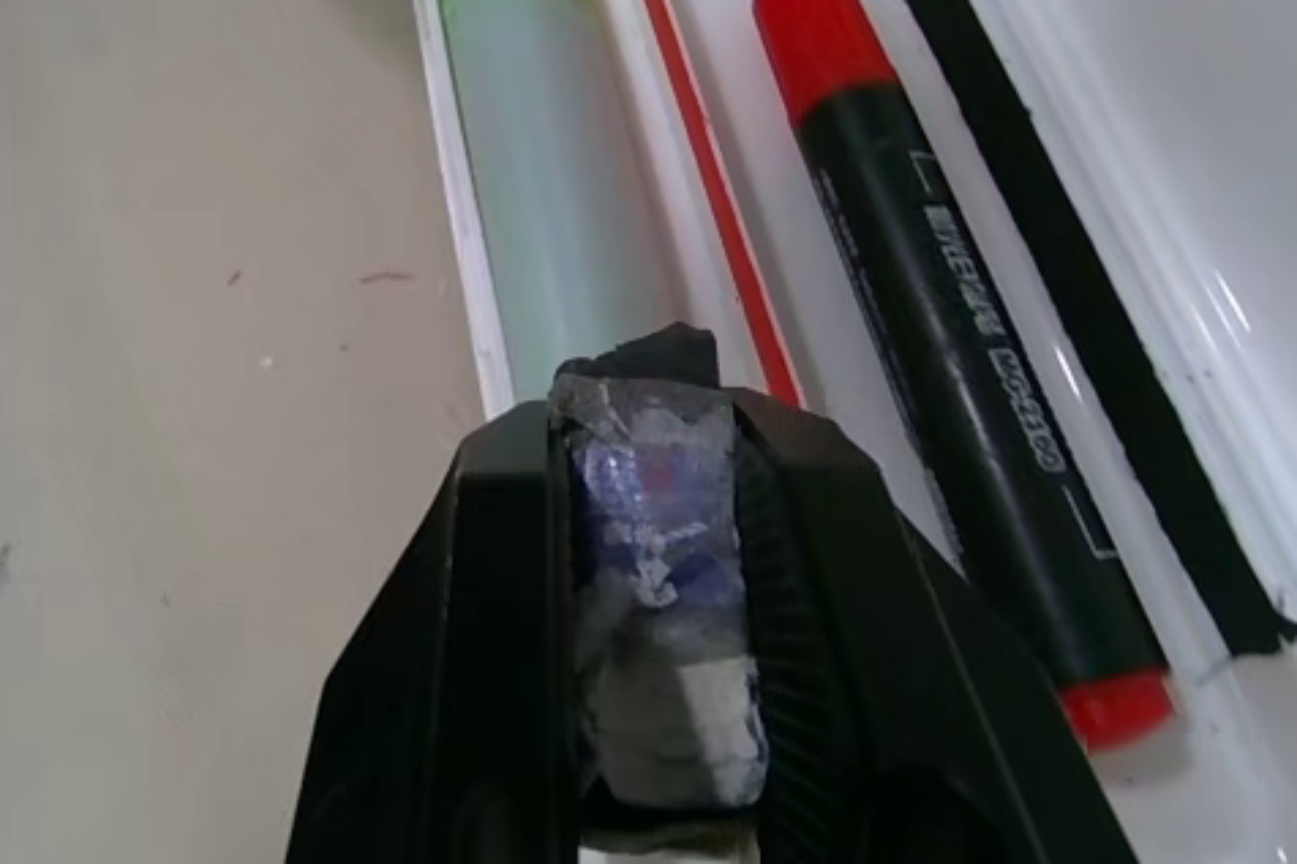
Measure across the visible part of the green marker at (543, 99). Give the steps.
True size ≈ 2.6 cm
Endpoints: (460, 116), (615, 85)
Size in the image = √((615 − 460)² + (116 − 85)²) = 158 px
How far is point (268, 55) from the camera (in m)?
0.200
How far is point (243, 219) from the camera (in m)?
0.183
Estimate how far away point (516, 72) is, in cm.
16.8
